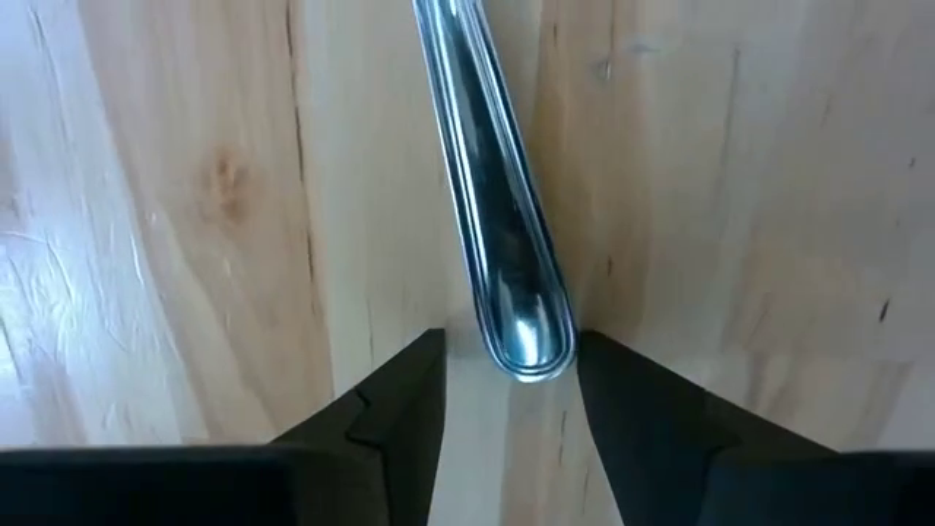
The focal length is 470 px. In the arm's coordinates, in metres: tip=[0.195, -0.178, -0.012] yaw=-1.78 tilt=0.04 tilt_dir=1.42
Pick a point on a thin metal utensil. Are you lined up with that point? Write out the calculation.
Thin metal utensil: pixel (520, 297)
Going straight down, the gripper lands at: (515, 349)
Error right in the image ≈ 0.000 m
Error up in the image ≈ 0.020 m
Image right, in the arm's axes = (cos(yaw), sin(yaw)) = (cos(-1.78), sin(-1.78)) = (-0.208, -0.978)
Image up, in the arm's axes = (-sin(yaw), cos(yaw)) = (0.978, -0.208)
Move = error right · image right + error up · image up = 0.000 · (-0.208, -0.978) + 0.020 · (0.978, -0.208) = (0.020, -0.004) m
Goal = tip + move = (0.195, -0.178) + (0.020, -0.004) = (0.215, -0.182) m
Length of the move = √(0.020² + (-0.004)²) = 0.02040 m
Lined up (within 0.02 m)? 0.02040 ≥ 0.02, so no
